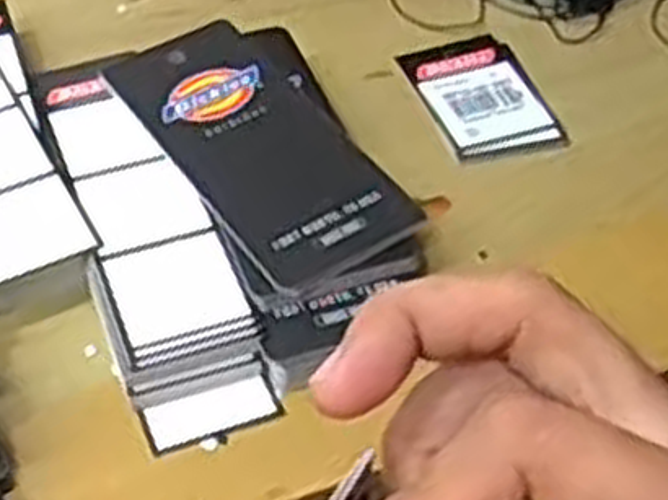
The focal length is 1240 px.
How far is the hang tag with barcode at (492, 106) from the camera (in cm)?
41.8
